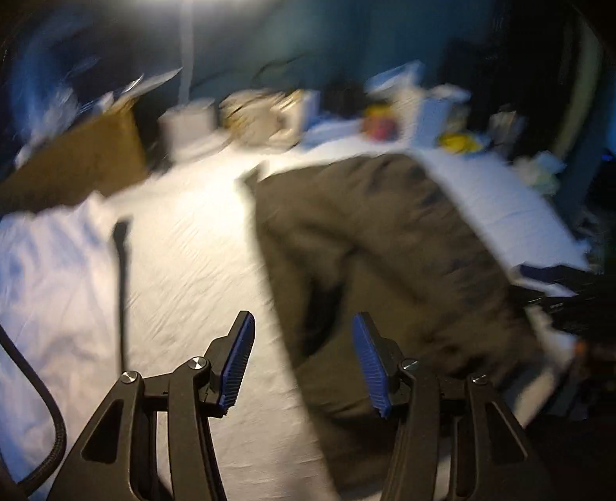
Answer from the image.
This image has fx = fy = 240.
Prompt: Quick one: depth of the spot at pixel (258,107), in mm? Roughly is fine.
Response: 316 millimetres

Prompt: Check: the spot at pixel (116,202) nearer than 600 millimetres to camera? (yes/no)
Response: Yes

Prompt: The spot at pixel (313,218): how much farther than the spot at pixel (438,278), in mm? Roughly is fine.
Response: 36 millimetres

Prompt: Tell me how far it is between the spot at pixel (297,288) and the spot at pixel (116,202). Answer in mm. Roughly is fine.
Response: 282 millimetres

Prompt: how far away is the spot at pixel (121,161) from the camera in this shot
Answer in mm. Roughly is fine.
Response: 238 millimetres

